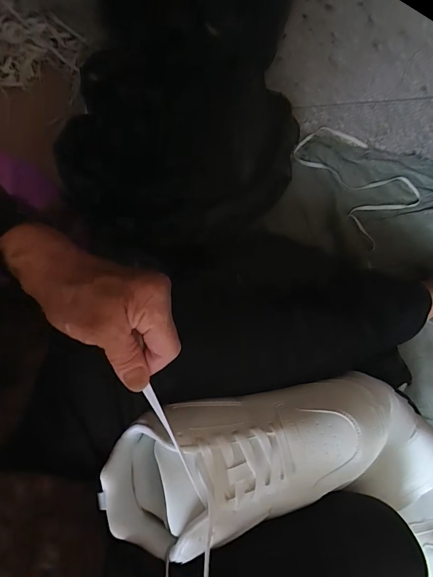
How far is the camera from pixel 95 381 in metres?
0.302

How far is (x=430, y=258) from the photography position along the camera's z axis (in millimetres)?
778

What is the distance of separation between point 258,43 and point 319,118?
0.845ft

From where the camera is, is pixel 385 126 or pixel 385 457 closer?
pixel 385 457

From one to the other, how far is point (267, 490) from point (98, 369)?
172mm

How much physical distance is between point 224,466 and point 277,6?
75.4 cm

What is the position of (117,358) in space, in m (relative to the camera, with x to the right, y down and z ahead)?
(-0.068, 0.049, 0.243)

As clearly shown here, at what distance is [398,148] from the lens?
885mm

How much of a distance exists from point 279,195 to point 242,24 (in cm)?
33.4

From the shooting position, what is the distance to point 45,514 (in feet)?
0.889

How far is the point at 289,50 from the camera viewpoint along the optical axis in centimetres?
108.4

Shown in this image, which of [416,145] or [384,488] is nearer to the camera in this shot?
[384,488]

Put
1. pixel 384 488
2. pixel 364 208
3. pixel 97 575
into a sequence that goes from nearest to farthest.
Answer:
pixel 97 575 < pixel 384 488 < pixel 364 208

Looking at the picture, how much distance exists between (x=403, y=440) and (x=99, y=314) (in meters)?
0.397

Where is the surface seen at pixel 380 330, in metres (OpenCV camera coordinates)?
(0.236, 0.061, 0.503)

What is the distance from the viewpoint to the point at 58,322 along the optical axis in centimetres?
22.7

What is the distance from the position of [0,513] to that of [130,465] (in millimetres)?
106

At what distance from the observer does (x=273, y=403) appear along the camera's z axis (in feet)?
1.105

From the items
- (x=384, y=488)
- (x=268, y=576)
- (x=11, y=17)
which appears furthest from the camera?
(x=11, y=17)

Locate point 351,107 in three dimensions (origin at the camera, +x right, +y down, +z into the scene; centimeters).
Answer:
(36.3, -48.7, 94.3)

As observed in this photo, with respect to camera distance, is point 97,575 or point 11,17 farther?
point 11,17

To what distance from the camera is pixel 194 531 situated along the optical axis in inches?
10.34

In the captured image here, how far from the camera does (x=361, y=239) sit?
0.790 metres
